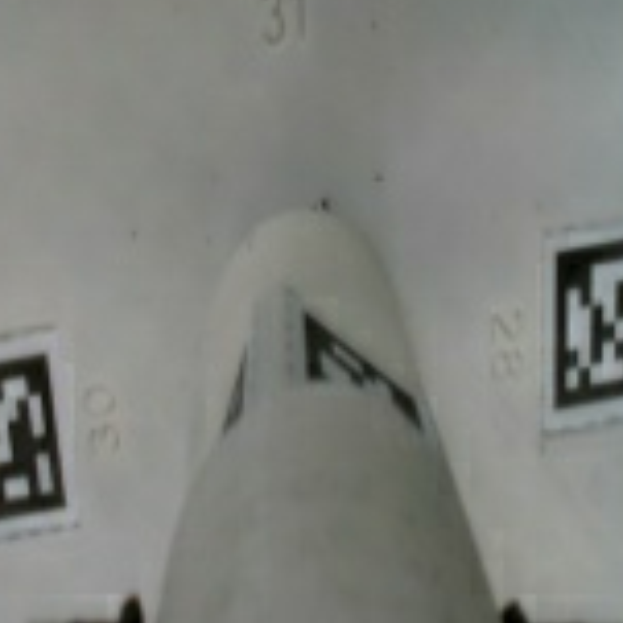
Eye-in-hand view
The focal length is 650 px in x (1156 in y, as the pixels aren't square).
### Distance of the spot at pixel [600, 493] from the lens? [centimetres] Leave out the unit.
14.6

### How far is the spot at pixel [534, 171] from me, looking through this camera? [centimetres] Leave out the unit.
13.4

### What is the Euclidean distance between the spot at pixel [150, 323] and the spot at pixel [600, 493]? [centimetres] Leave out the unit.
10.0

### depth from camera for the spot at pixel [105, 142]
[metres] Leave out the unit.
0.127

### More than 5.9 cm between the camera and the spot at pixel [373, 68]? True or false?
True

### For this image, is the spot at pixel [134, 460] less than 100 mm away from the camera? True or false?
False

